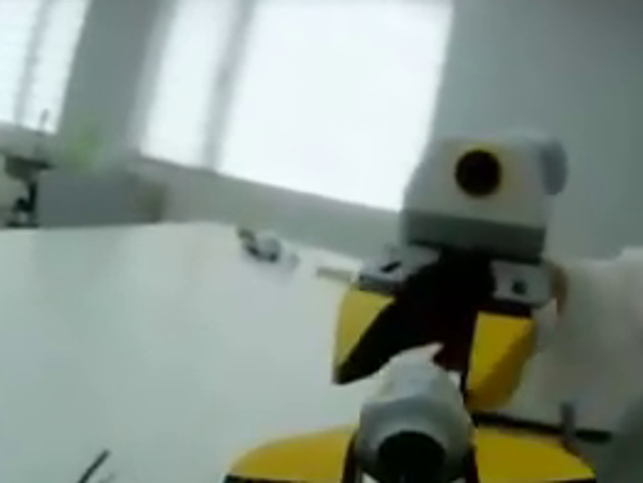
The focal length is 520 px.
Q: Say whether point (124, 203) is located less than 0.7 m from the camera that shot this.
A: No
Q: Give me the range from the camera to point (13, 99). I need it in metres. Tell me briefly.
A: Relative to the camera, point (13, 99) sits at a depth of 3.1 m.
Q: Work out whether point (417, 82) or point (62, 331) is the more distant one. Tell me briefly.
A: Of point (417, 82) and point (62, 331), the one with the larger depth is point (417, 82).
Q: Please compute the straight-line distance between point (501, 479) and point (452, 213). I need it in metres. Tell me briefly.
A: Point (501, 479) and point (452, 213) sit about 0.2 m from each other.
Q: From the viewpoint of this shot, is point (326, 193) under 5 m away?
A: Yes
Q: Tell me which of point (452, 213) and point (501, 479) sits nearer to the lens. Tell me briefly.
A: Looking at point (452, 213) and point (501, 479), what sits nearer the lens is point (501, 479).
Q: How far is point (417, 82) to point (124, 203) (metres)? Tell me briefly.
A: In the real scene, point (417, 82) and point (124, 203) are separated by 1.4 m, point to point.
